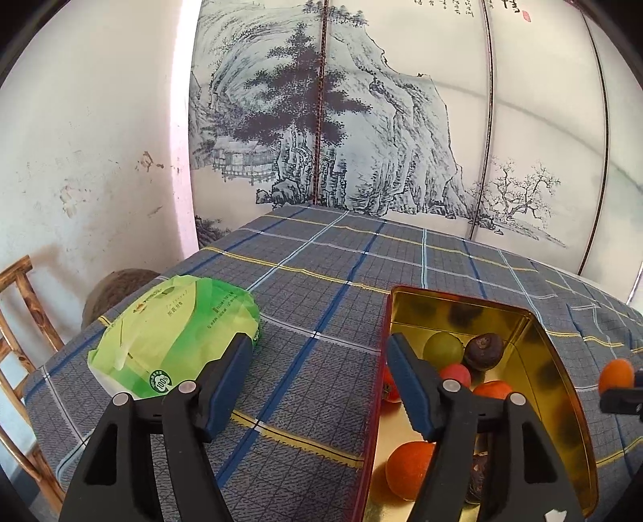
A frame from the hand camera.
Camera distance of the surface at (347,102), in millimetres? Approximately 568 mm
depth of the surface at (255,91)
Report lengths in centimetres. Approximately 59.6 cm
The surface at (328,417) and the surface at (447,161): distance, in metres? Approximately 0.694 m
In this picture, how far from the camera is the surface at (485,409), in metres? Approximately 0.063 m
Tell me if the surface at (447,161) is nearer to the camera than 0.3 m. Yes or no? No
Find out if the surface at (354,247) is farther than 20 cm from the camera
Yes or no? Yes
